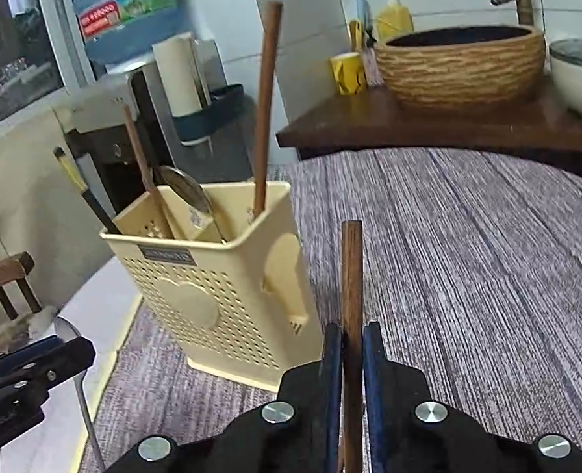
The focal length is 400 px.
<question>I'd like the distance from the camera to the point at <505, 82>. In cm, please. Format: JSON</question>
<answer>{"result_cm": 62.4}</answer>
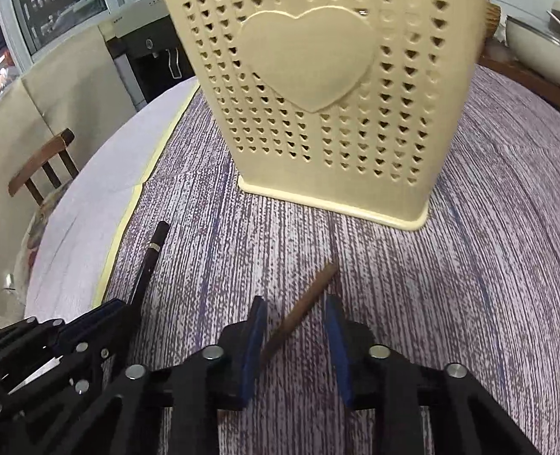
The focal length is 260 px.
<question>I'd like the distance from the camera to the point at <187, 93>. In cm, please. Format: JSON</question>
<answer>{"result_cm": 34.1}</answer>
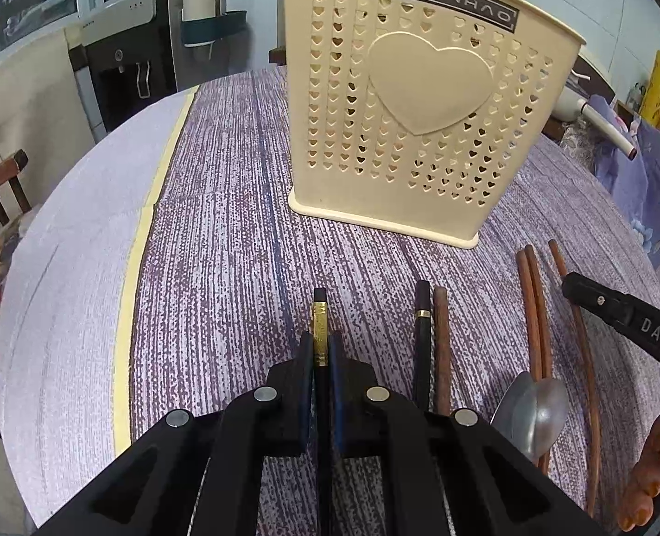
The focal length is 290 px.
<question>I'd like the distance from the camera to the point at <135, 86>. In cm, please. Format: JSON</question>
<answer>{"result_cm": 48.6}</answer>
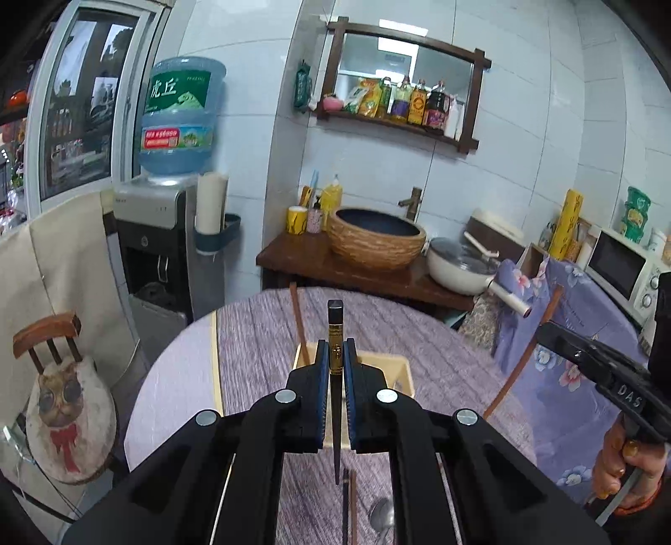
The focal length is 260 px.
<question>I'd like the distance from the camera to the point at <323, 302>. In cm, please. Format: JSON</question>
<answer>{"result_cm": 67.0}</answer>
